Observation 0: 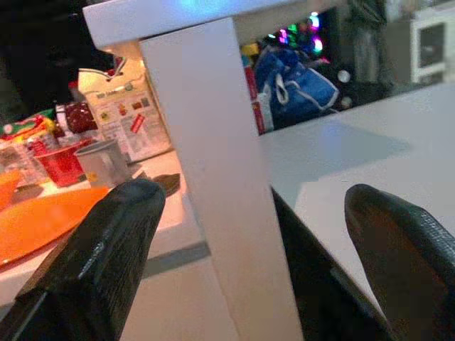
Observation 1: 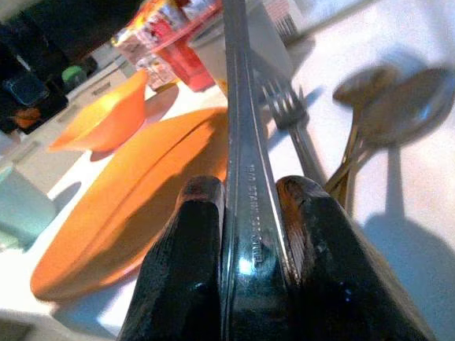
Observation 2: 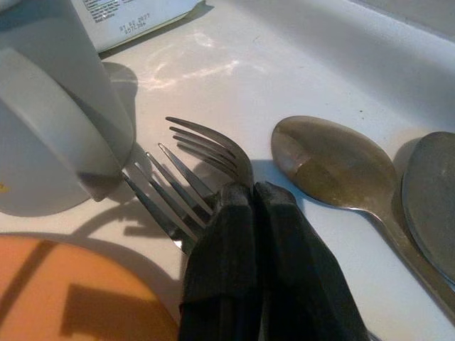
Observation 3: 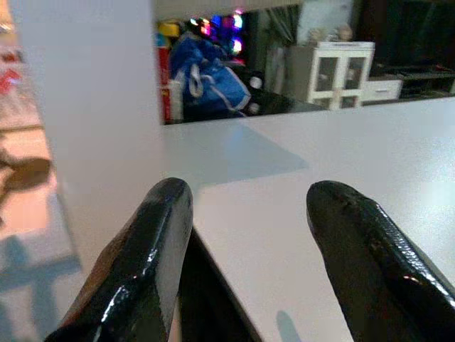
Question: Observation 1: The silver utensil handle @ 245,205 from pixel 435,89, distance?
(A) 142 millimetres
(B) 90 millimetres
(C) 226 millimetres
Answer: A

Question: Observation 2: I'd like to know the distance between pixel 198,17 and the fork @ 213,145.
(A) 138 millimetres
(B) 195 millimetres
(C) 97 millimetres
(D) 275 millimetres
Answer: A

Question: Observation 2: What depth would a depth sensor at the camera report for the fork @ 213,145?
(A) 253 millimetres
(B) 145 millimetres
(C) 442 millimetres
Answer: B

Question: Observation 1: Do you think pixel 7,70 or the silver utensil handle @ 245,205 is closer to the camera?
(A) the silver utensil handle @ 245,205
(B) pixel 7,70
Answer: A

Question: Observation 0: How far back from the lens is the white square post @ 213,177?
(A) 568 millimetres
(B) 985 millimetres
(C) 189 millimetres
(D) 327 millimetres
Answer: D

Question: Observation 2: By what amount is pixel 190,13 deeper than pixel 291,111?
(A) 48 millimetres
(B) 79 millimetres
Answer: B

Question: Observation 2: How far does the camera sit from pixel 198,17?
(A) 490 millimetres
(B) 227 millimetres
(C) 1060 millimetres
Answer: B

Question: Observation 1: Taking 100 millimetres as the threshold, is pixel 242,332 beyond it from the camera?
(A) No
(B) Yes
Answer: A

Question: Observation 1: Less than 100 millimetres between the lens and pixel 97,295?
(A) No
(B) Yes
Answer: A

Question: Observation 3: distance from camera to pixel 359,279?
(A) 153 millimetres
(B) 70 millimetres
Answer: B

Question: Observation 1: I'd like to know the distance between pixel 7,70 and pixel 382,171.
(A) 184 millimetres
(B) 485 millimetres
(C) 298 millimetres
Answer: A

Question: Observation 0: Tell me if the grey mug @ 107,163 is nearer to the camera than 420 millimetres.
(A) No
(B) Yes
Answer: A

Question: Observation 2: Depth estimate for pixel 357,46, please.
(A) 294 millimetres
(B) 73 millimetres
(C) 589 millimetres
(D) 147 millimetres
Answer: D

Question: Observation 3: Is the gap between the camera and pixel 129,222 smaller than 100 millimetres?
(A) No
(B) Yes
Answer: B

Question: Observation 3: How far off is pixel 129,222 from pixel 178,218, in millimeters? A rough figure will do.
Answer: 14 millimetres

